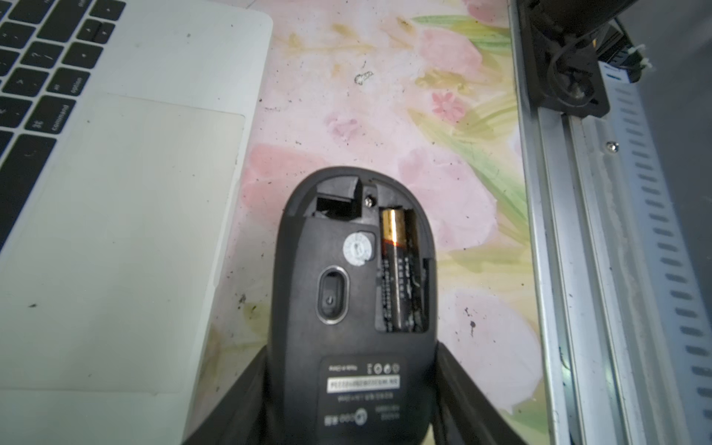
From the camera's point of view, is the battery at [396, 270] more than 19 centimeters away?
no

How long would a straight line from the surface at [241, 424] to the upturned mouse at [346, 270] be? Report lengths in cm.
about 4.9 centimeters

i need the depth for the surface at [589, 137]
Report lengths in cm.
about 21.2 centimeters

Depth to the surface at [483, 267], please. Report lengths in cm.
about 16.0 centimeters

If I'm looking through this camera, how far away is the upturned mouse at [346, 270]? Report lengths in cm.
about 8.1 centimeters

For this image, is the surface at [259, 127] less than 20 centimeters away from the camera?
yes

